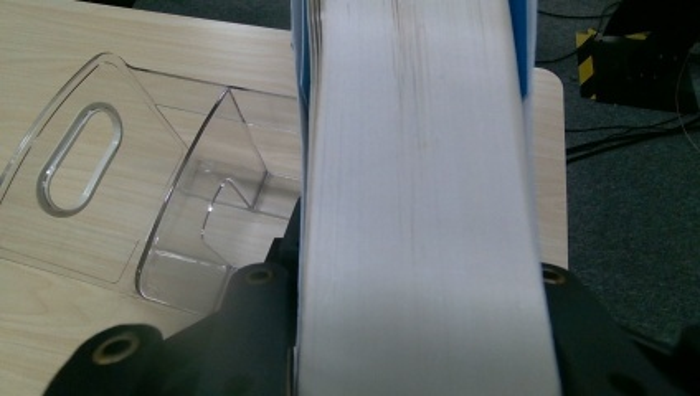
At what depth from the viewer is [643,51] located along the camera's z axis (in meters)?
1.28

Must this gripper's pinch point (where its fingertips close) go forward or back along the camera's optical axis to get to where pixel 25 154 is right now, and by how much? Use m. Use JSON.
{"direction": "forward", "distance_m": 0.085}

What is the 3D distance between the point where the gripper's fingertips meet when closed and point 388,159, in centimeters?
4.1

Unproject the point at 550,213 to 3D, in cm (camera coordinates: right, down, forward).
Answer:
(18.8, 1.5, 33.4)

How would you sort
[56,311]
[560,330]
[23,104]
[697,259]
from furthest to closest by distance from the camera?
[697,259]
[23,104]
[56,311]
[560,330]

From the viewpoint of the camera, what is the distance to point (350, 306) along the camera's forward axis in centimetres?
6.5

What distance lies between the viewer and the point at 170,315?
30.1 centimetres

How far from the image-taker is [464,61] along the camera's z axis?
3.15 inches

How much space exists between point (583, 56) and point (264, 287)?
165.3 centimetres

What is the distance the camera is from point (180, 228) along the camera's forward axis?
0.730 feet

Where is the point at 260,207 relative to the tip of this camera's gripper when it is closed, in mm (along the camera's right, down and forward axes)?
(-93, 3, 227)

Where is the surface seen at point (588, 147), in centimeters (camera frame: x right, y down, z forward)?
(79.1, -16.4, 117.8)

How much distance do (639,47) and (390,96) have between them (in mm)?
1706

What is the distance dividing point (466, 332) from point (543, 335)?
0.01m

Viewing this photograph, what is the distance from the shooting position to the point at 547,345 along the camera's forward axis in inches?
2.42

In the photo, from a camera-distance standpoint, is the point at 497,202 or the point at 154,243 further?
the point at 154,243

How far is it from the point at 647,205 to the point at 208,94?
1.31 meters

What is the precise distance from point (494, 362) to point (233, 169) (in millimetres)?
248

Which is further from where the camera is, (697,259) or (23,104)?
(697,259)

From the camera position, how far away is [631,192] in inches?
43.50

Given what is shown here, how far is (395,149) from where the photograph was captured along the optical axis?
0.07 metres

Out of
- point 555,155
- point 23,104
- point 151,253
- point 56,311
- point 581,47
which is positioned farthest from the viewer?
point 581,47

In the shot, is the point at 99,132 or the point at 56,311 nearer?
the point at 56,311

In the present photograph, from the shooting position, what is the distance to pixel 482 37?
81 millimetres

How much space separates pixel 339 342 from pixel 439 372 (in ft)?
0.06

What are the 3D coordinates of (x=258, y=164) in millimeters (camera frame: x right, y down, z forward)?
(-81, -30, 321)

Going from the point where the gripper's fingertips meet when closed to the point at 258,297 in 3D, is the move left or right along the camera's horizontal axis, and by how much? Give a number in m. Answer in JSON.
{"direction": "left", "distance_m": 0.027}
